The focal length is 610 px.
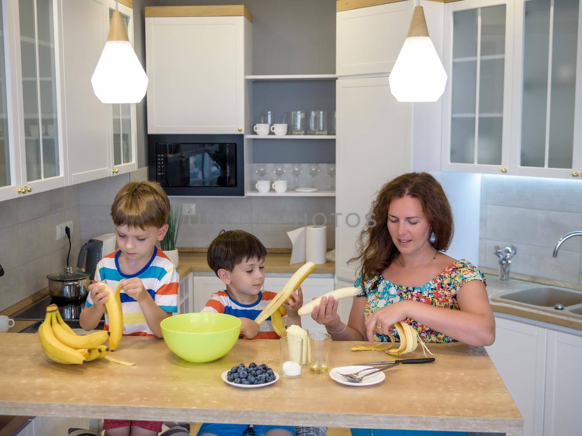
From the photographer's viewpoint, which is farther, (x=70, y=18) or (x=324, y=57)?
(x=324, y=57)

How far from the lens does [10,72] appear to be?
7.18 feet

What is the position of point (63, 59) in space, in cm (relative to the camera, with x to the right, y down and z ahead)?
(-99, -69, 266)

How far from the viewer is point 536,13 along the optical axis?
10.1 ft

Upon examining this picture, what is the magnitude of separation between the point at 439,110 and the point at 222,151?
139 centimetres

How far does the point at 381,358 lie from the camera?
171 centimetres

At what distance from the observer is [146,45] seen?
391 cm

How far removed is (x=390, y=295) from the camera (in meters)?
2.03

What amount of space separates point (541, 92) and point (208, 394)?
2442 mm

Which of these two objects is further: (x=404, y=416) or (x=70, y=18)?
(x=70, y=18)

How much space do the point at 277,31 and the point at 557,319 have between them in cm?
261

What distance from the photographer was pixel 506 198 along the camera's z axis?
3.62 m

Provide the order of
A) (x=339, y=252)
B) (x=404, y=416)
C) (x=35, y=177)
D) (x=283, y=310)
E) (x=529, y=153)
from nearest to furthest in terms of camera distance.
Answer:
1. (x=404, y=416)
2. (x=283, y=310)
3. (x=35, y=177)
4. (x=529, y=153)
5. (x=339, y=252)

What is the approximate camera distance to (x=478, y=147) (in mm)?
3383

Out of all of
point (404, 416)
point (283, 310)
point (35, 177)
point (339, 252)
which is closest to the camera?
point (404, 416)

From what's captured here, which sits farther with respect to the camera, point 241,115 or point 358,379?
point 241,115

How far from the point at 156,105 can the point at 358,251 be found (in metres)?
1.62

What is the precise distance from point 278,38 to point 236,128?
0.79m

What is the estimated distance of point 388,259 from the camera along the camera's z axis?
2.11 metres

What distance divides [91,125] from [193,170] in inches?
43.1

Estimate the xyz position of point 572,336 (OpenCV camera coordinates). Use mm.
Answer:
(1279, 538, 2811)

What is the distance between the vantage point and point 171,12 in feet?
12.7

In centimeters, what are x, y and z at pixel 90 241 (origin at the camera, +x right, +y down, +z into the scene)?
(-115, 14, 350)
